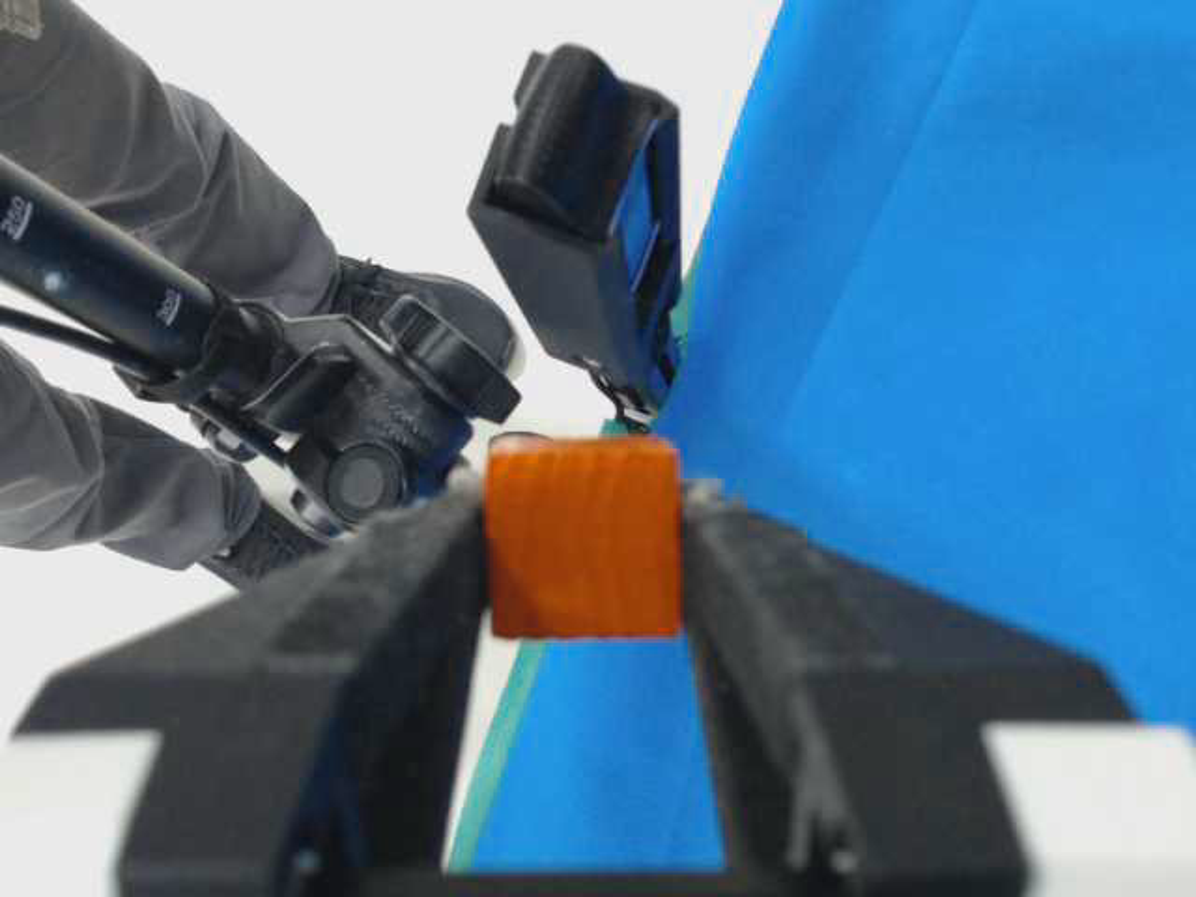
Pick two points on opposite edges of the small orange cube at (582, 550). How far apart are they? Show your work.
Actual size ≈ 2.6 cm
Opposite edges: (580, 441), (585, 639)
Size in the image = sqrt((585 - 580)^2 + (639 - 441)^2) = 198 px
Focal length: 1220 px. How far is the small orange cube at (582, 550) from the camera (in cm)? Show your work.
Distance from the camera = focal length * actual size / size in the image = 1220 * 2.6 / 198 = 16.0 cm
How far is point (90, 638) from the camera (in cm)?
149.3
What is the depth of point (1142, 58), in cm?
44.9
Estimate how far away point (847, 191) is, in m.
0.458
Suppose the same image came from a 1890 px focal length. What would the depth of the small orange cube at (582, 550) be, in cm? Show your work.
Distance from the camera = focal length * actual size / size in the image = 1890 * 2.6 / 198 = 24.8 cm
